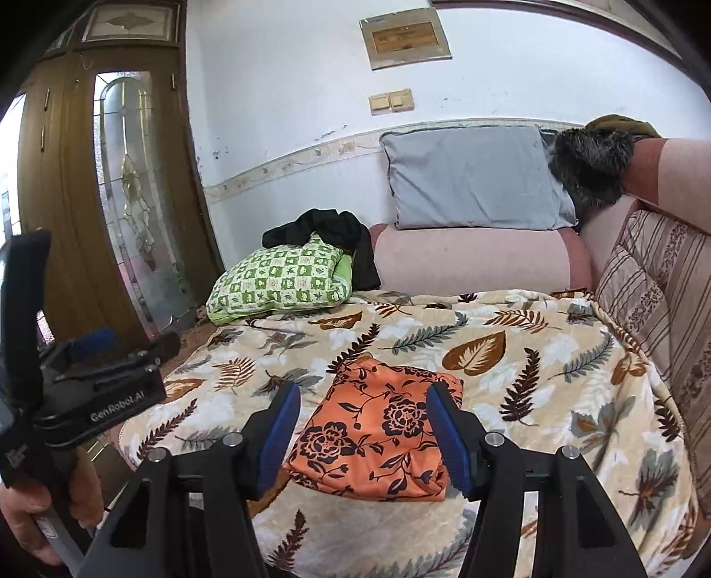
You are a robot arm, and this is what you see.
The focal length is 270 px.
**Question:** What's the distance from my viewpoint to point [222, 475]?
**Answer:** 0.064m

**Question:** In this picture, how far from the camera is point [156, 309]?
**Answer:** 1.006m

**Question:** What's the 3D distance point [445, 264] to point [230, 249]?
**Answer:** 1.175m

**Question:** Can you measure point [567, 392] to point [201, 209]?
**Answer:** 1.625m

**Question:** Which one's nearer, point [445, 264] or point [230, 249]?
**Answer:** Point [445, 264]

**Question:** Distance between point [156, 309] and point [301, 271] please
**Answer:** 0.800m

